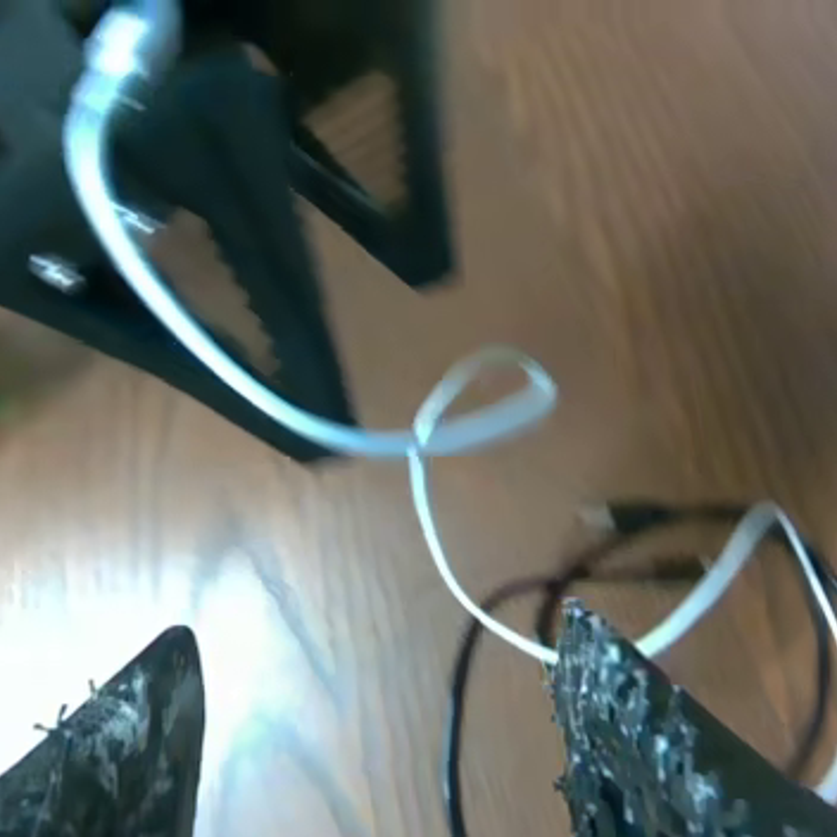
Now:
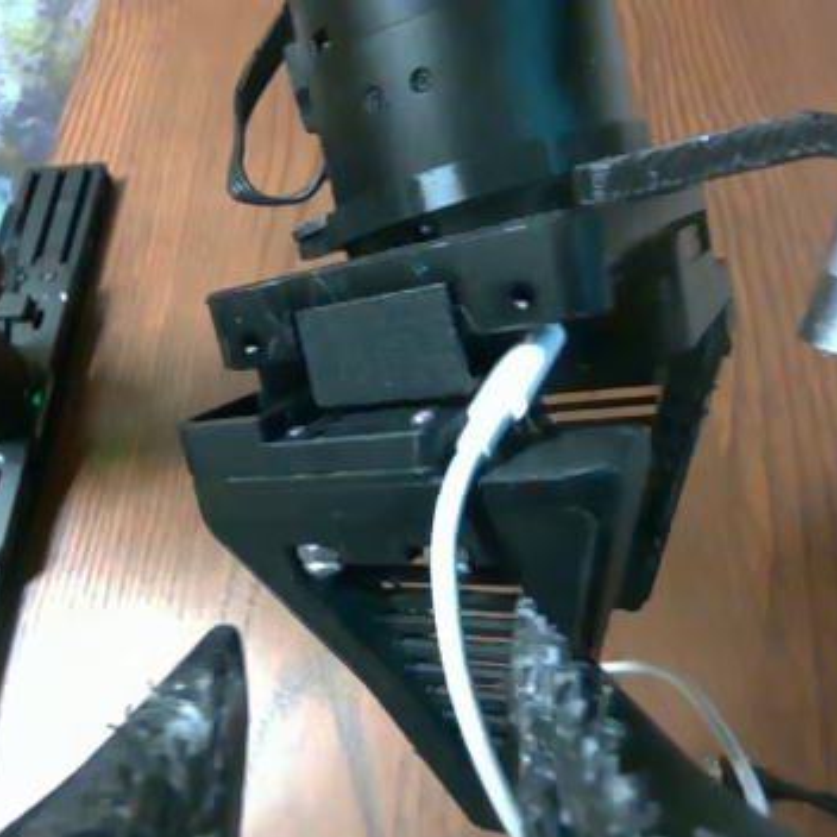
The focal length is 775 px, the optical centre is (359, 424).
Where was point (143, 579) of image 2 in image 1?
[52, 506]
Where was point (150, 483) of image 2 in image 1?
[36, 417]
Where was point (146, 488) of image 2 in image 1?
[32, 423]
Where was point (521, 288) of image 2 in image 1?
moved
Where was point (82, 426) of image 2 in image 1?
out of view
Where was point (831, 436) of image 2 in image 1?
[659, 192]
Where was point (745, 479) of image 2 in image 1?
[588, 253]
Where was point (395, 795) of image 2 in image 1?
[327, 624]
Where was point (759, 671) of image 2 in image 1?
[632, 420]
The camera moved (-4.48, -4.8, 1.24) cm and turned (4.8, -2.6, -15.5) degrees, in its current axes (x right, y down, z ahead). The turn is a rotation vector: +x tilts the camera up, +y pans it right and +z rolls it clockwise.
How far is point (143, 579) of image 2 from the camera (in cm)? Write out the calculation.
Match in image 1: (52, 506)
Lens distortion: small
With the camera's turn undone = (52, 506) rotated by (-4.8, 2.6, 15.5) degrees = (70, 490)
Shift in y = 490 - 579 = -89 px
Pixels from centre = 490 - 424 = 66 px
Depth = (focal length × move down - pixels from centre × move ahead) / shift = (775 × (-4.8) - 66 × 1.24) / (-89) = (-3720 - 81.84) / (-89) = -3801.84 / (-89) = 42.7 cm
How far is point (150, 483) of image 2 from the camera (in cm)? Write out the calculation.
Match in image 1: (36, 417)
Lens distortion: small
With the camera's turn undone = (36, 417) rotated by (-4.8, 2.6, 15.5) degrees = (81, 401)
Shift in y = 401 - 483 = -82 px
Pixels from centre = 401 - 424 = -23 px
Depth = (focal length × move down - pixels from centre × move ahead) / shift = (775 × (-4.8) - (-23) × 1.24) / (-82) = (-3720 - (-28.52)) / (-82) = -3691.48 / (-82) = 45.0 cm
